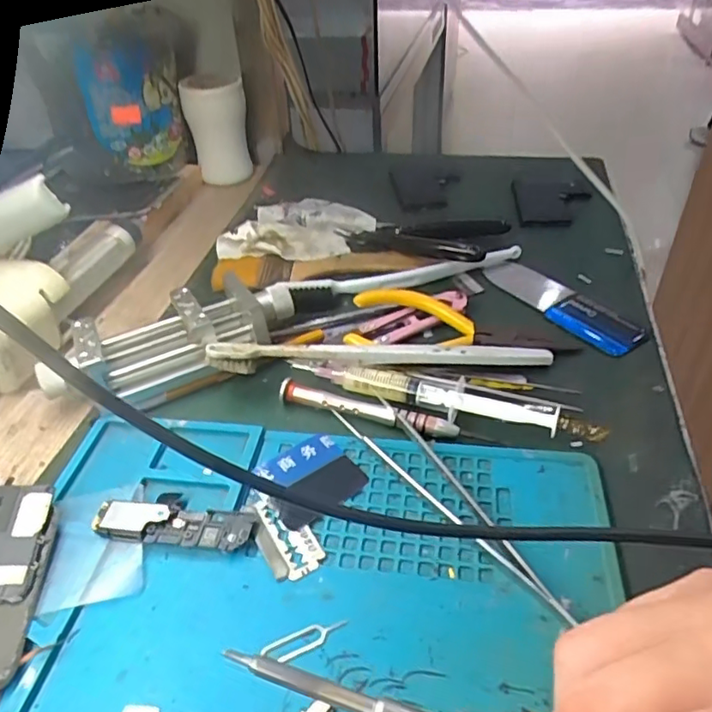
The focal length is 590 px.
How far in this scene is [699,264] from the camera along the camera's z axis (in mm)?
1028

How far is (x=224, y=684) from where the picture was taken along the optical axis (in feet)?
0.676

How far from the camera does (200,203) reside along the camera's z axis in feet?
1.679

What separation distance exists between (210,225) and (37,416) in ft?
0.707

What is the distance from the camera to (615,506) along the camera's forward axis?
258mm

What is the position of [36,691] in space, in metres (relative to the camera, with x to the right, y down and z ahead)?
(-0.111, 0.117, 0.205)

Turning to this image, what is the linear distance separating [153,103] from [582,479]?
43.0 centimetres

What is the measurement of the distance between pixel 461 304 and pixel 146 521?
21.9 cm

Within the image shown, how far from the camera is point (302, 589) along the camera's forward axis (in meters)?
0.232

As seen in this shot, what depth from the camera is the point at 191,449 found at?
0.631 feet

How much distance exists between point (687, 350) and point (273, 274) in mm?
947

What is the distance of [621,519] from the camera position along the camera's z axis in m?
0.253

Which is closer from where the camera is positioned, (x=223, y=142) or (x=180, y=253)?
(x=180, y=253)

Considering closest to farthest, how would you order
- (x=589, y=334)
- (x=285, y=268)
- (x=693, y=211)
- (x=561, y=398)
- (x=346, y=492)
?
1. (x=346, y=492)
2. (x=561, y=398)
3. (x=589, y=334)
4. (x=285, y=268)
5. (x=693, y=211)

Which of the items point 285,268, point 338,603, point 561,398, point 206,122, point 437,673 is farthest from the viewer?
point 206,122

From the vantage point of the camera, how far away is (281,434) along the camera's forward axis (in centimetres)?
29.6

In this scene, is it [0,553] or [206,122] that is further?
[206,122]

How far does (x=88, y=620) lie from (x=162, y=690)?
0.043 meters

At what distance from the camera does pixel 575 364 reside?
0.326 m

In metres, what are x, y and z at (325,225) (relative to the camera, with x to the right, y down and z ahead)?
(-0.023, -0.099, 0.449)

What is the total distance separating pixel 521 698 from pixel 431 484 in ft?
0.308

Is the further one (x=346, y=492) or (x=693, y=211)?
(x=693, y=211)

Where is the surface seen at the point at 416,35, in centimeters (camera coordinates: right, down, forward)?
(17.3, -91.7, 169.3)
